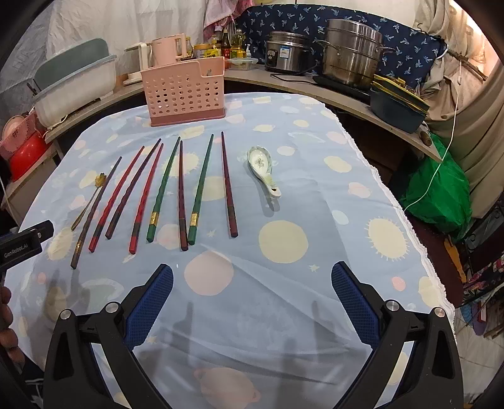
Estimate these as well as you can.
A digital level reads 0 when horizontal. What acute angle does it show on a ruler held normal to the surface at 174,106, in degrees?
1
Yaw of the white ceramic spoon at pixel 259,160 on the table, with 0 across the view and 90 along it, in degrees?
89
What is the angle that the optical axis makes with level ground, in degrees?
46
